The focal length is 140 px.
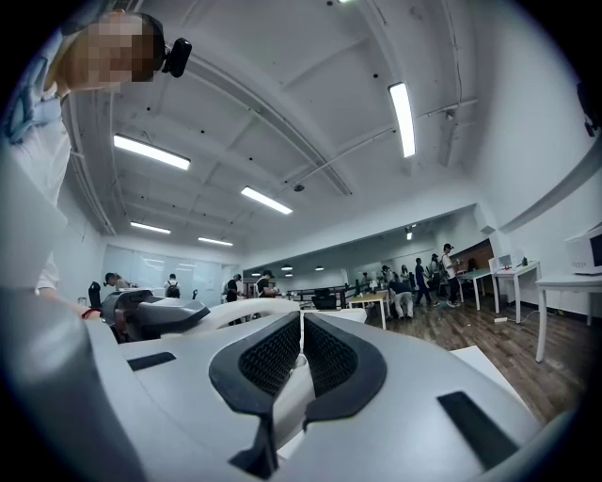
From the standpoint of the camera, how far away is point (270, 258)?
493.5 centimetres

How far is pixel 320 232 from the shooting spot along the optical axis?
12.557ft

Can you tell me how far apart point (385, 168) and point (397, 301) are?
3107 mm

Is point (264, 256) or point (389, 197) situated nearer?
point (389, 197)

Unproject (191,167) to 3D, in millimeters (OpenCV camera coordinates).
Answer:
(-2343, -1597, 2335)

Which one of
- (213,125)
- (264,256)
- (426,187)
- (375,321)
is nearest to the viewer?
(213,125)

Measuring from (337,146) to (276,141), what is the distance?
107.6 centimetres

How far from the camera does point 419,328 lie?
1933mm

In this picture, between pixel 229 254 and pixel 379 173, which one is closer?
pixel 379 173

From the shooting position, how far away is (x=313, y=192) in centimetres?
352.5

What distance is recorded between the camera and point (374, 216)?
2979 millimetres

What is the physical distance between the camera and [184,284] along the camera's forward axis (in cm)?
392.7

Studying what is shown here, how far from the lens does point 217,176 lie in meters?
2.757

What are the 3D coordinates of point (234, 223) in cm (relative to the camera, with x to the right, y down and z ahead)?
(-247.7, -69.6, 488.7)

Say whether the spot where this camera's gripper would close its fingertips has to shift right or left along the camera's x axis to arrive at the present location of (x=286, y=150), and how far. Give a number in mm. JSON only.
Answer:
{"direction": "left", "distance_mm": 283}

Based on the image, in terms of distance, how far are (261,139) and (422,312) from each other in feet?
16.998

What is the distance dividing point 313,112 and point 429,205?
8.872 feet

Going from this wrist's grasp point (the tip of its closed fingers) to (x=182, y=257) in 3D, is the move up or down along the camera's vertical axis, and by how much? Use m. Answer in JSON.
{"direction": "down", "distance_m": 0.469}

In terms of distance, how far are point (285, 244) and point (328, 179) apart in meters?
2.458

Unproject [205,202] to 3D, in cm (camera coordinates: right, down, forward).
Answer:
(-280.7, -115.3, 357.3)

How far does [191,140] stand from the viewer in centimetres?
172.2

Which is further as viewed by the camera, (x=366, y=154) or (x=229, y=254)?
(x=229, y=254)

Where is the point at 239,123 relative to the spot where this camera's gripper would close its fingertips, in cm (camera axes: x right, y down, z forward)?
(-96.4, -188.9, 159.7)

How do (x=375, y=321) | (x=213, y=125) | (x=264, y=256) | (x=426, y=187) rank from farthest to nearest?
(x=264, y=256), (x=375, y=321), (x=426, y=187), (x=213, y=125)

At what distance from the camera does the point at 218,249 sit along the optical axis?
5.082 meters

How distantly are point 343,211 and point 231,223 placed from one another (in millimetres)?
3897

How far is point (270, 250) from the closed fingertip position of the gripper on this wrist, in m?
5.037
